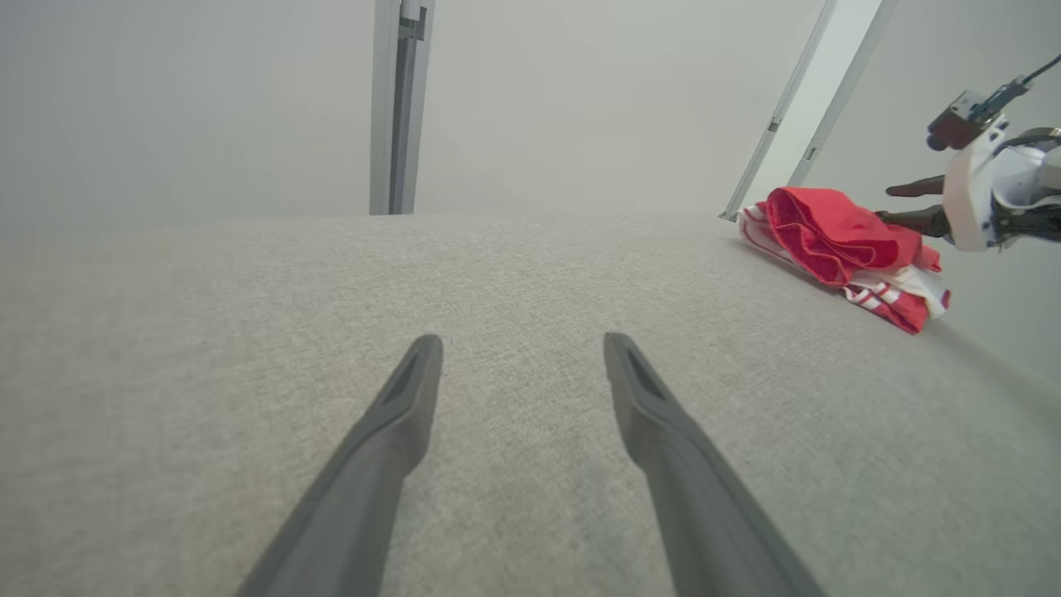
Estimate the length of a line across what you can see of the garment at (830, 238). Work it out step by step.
Real span ≈ 17.2 cm
Edges: (761, 202), (949, 301)
Apparent span = √((949 − 761)² + (301 − 202)²) = 212 px
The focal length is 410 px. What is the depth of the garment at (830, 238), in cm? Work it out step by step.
Depth = focal length × real span / apparent span = 410 × 17.2 / 212 = 33.3 cm
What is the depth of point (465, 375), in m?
0.148
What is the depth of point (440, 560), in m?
0.095
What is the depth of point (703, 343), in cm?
20.5
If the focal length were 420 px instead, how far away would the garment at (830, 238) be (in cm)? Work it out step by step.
Depth = focal length × real span / apparent span = 420 × 17.2 / 212 = 34.1 cm
